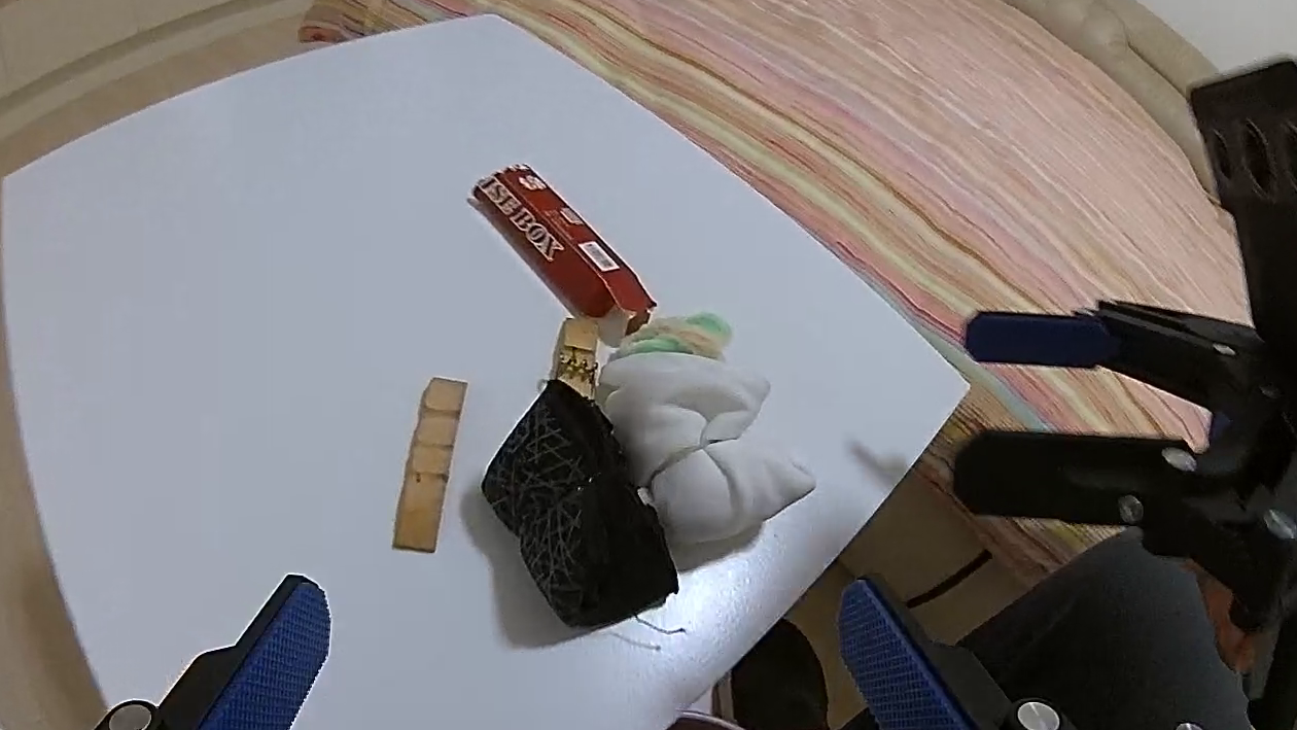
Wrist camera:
From this view, does the black cloth pouch appear narrower than 1 cm? -> no
Depth from the camera, the black cloth pouch as reference: is the long red box near [561, 240] closer or farther? -> farther
What 3D move in camera directions (left/right, up/down, forward/back) takes the green-white crumpled ball near [685, 333] to the position of the long red box near [561, 240]? In cm, please. A rough figure will do. -> left 4 cm, up 4 cm, forward 2 cm
Would a finger opening of 4 cm be too small for the long red box near [561, 240]? -> no
To head to the green-white crumpled ball, should the black cloth pouch move down or up in the image? -> up
